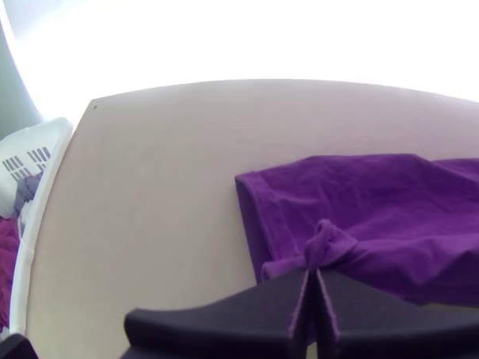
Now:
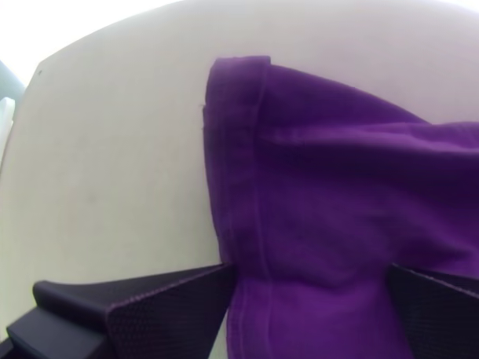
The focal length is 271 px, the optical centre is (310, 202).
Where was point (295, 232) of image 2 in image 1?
[276, 188]
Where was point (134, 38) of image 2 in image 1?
[179, 101]
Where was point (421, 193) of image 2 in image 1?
[331, 174]
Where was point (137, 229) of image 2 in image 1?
[191, 197]
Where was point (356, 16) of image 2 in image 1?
[307, 100]
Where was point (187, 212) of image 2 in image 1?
[221, 189]
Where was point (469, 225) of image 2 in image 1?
[359, 189]
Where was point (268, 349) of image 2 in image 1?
[263, 236]
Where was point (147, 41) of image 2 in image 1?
[189, 104]
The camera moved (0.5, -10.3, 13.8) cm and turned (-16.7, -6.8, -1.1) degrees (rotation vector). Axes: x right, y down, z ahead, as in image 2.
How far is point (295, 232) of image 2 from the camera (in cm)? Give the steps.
Match in image 1: (276, 188)
Lens distortion: small
With the camera's turn undone = (276, 188) rotated by (16.7, 6.8, 1.1) degrees = (309, 105)
Parallax in y = 105 − 232 = -127 px
Pixels from centre = 105 − 202 = -97 px
Depth = (focal length × move down − pixels from centre × move ahead) / parallax = (271 × (-10.3) − (-97) × 13.8) / (-127) = (-2791.3 − (-1338.6)) / (-127) = -1452.7 / (-127) = 11.4 cm
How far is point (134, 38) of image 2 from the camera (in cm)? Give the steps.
Match in image 1: (179, 101)
Lens distortion: too large to triangulate
Depth ≈ 16.5 cm
